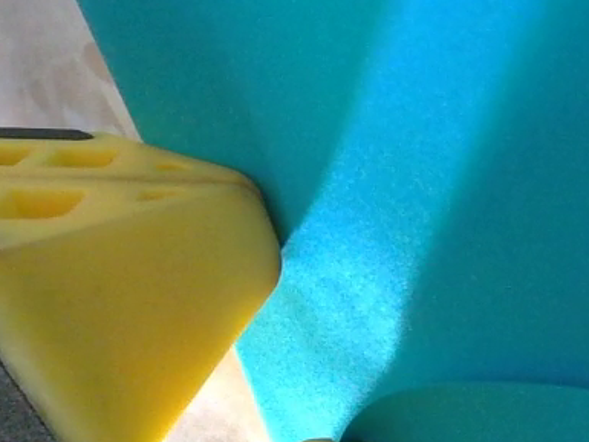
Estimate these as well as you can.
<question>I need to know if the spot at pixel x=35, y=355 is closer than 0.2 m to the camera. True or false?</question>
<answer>True</answer>
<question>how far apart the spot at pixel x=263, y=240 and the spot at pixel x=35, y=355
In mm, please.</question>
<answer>~33 mm</answer>
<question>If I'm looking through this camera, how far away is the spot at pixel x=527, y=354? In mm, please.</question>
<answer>~63 mm</answer>
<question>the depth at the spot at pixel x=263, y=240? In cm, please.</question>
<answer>~8.5 cm</answer>
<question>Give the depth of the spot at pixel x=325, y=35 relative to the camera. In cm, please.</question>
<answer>~6.9 cm</answer>
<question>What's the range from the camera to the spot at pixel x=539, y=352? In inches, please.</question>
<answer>~2.4 in</answer>
